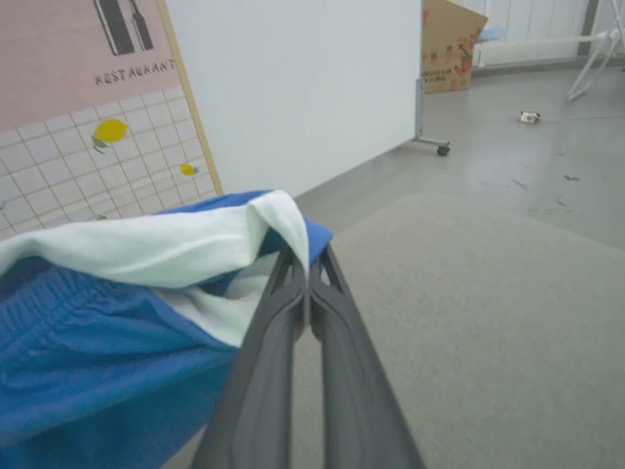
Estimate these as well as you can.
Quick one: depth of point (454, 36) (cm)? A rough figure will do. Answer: It's roughly 227cm from the lens.
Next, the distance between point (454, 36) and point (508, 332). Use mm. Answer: Around 2579mm, point to point.
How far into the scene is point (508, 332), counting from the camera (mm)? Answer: It's roughly 377mm from the lens.
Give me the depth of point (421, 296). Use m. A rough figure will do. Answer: Its depth is about 0.43m.
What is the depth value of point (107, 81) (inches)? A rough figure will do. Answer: Depth: 24in.
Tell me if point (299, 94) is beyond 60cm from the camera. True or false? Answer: true
